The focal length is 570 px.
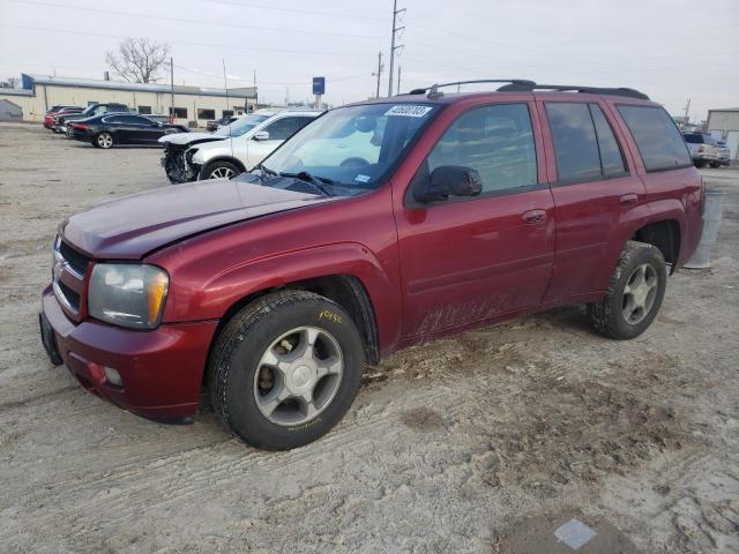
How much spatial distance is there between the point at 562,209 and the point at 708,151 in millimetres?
27564

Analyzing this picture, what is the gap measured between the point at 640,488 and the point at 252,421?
5.93ft

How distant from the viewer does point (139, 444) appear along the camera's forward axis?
9.37 feet

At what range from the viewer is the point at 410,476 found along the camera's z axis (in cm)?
266

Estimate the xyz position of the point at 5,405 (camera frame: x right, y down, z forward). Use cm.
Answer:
(-202, 71, 314)

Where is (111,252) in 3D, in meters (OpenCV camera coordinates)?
(-1.13, -0.11, 2.48)

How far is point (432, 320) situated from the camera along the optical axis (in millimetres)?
3244

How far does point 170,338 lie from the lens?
2.38m

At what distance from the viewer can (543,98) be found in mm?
3703

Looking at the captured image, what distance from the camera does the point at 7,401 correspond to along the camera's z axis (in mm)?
3184

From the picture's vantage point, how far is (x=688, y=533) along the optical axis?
7.58 ft

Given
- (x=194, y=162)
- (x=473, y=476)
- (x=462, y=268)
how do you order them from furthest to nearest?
(x=194, y=162), (x=462, y=268), (x=473, y=476)

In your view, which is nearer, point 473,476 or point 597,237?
point 473,476

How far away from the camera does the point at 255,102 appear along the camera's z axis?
73000 mm

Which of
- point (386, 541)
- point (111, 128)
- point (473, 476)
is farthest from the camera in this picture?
point (111, 128)

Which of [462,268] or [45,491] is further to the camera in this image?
[462,268]

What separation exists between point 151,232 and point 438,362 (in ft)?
6.89

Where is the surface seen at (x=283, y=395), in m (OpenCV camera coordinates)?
(-0.42, 0.57, 2.73)

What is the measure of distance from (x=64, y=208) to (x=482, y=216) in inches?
322

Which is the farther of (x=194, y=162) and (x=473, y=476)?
(x=194, y=162)

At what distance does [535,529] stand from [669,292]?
4269mm

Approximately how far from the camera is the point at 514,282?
138 inches

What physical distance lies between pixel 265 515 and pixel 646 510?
64.5 inches
